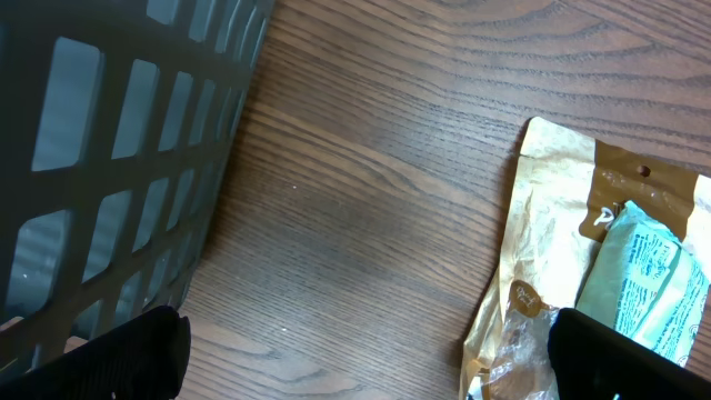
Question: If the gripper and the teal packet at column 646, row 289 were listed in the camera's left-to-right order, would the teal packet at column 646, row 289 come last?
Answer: yes

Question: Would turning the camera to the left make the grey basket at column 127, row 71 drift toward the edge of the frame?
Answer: no

